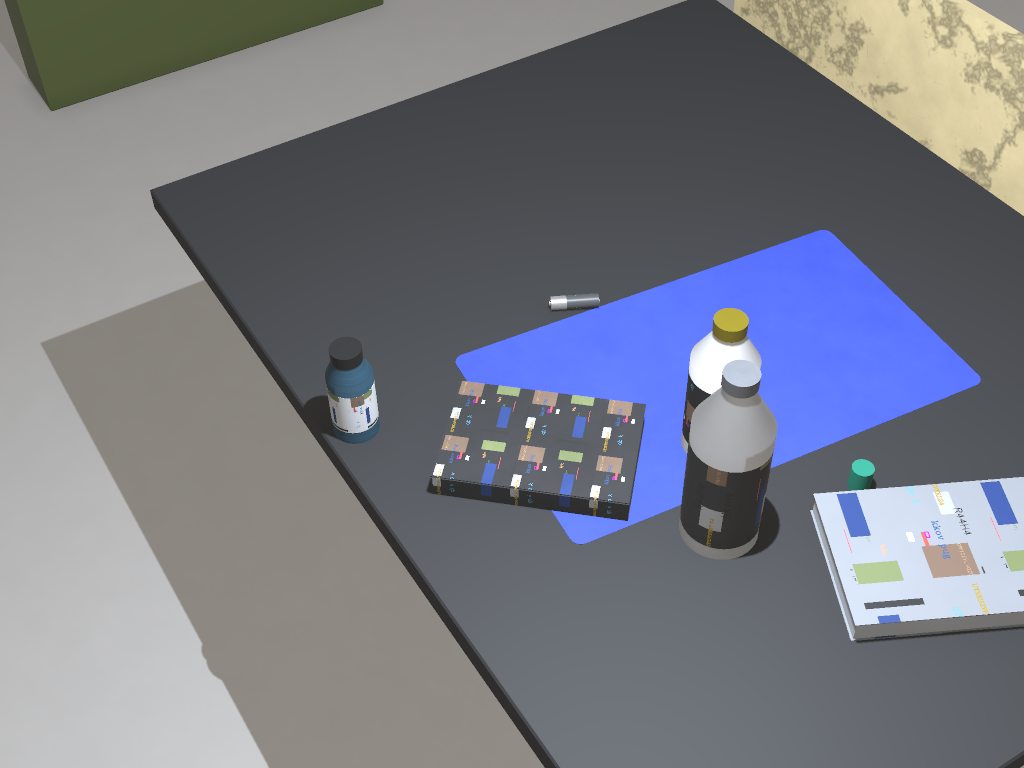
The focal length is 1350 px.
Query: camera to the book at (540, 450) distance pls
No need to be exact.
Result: 1.2 m
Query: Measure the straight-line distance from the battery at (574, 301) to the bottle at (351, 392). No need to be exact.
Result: 0.3 m
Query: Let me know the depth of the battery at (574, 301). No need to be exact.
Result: 1.4 m
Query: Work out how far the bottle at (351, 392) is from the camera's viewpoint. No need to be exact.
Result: 1.2 m
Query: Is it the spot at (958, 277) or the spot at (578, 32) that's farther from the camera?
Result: The spot at (578, 32)
